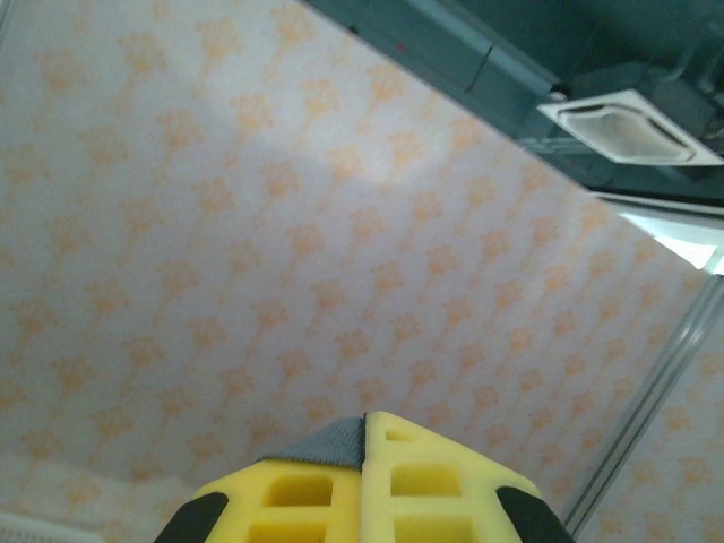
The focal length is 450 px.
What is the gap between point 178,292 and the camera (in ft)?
2.06

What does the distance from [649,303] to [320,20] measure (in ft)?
2.54

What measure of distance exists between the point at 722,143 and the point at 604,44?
3.429ft

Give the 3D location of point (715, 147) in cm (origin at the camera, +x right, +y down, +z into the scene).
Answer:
(235.1, -81.9, 288.7)

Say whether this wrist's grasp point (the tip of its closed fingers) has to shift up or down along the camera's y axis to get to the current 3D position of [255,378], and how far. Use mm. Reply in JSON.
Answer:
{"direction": "down", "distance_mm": 130}

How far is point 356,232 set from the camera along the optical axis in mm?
669

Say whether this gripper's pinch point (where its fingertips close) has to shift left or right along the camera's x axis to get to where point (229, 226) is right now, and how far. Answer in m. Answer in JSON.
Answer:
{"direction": "left", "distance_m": 0.179}

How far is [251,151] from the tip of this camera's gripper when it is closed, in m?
0.56

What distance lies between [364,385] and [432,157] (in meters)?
0.38

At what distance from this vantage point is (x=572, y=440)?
35.27 inches

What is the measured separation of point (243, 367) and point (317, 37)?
0.48m

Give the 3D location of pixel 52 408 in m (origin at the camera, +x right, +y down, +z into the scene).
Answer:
(-0.433, 0.194, 0.627)

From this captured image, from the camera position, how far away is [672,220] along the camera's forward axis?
134.49 inches

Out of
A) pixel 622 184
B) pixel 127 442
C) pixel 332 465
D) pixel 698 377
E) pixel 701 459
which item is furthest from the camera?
pixel 622 184

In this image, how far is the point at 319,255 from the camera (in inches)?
26.16

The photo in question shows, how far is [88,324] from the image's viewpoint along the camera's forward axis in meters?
0.61

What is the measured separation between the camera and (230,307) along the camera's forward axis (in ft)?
2.14

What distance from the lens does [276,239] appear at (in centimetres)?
64.2

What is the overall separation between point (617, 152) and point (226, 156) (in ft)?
12.21

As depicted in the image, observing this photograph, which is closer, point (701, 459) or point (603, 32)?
point (701, 459)

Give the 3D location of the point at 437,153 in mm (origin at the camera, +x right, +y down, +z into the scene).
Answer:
(121, -179, 666)

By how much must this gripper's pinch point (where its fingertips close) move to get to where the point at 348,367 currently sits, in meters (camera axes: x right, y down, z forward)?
(-0.014, 0.120, 0.634)

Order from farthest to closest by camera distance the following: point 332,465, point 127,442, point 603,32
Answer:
point 603,32
point 127,442
point 332,465

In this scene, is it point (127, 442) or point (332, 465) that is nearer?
point (332, 465)

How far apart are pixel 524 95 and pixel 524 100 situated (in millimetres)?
41

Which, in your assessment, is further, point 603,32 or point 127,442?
point 603,32

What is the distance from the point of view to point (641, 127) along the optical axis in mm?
2966
